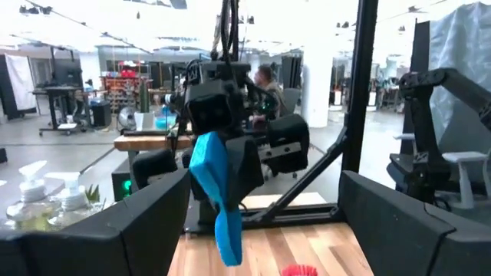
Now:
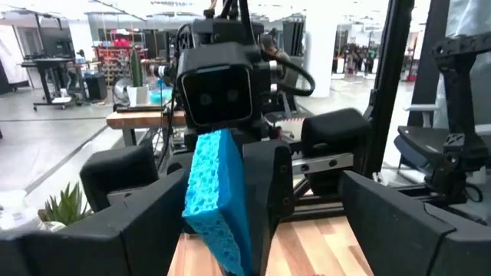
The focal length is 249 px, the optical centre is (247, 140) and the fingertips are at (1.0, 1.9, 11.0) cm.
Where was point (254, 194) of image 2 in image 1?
[232, 167]
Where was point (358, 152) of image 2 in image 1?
[303, 140]
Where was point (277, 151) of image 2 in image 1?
[246, 143]
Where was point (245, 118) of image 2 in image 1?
[229, 125]
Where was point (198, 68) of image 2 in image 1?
[197, 97]
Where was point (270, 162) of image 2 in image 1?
[242, 150]
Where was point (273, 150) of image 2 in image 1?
[244, 142]
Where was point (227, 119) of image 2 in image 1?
[216, 126]
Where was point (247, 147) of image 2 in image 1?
[229, 142]
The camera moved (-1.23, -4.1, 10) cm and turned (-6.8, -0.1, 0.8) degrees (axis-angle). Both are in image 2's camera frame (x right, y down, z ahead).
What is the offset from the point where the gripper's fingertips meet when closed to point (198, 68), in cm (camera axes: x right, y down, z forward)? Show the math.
In image 1: (197, 97)
Lens distortion: small
Without the rotation = (197, 97) rotated by (6.8, 0.1, -0.8) degrees = (195, 67)
Disparity in x = 195 - 198 = -3 px, too small to triangulate
Depth ≈ 16.0 cm
Right of the camera = (x - centre x) * depth / focal length = (198 - 247) * 16.0 / 249 = -3.1 cm
Down from the camera = (y - centre y) * depth / focal length = (68 - 140) * 16.0 / 249 = -4.6 cm
Offset = (right, down, depth) - fingertips = (-3.1, -4.6, 16.0) - (1.0, 1.9, 11.0) = (-4.1, -6.5, 5.0) cm
Is that point where the fingertips would close? no
